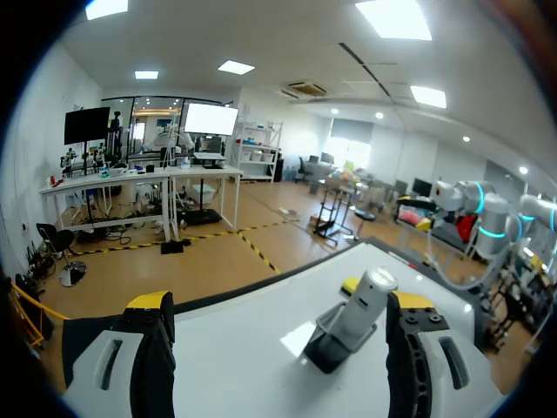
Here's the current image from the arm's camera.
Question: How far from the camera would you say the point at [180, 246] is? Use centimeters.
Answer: Its depth is about 165.6 centimeters.

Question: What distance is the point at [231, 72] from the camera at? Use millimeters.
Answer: Depth: 2954 millimeters.

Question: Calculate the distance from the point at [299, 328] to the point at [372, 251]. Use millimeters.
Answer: Roughly 488 millimeters.

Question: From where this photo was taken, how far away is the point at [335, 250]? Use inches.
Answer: It's about 87.5 inches away.

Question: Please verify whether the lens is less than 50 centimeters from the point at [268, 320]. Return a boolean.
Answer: true

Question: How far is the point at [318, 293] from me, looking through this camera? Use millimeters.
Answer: Roughly 420 millimeters from the viewpoint.

